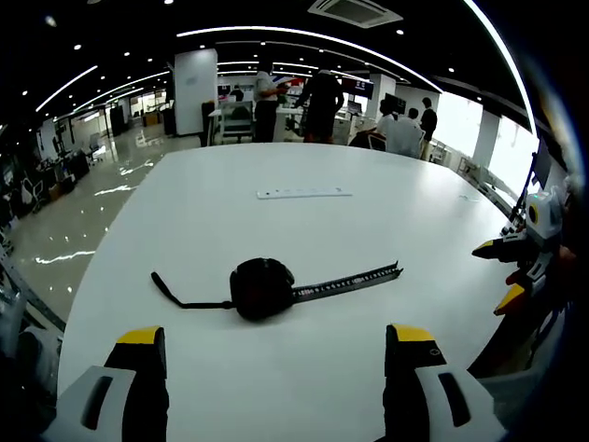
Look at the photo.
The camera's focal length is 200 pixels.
### How far is the surface at 168,148 located from the surface at 241,338?
About 4166 mm.

### Please report the distance between the lens and the surface at 427,247.
About 413 mm.

### Is the surface at 372,206 farther from the camera than the surface at 241,338, or is it the other way around?
The surface at 372,206.

### Which of these two is further from the camera: the surface at 197,100, the surface at 167,289?
The surface at 197,100.

### Camera distance of the surface at 168,148?
About 3197 mm.

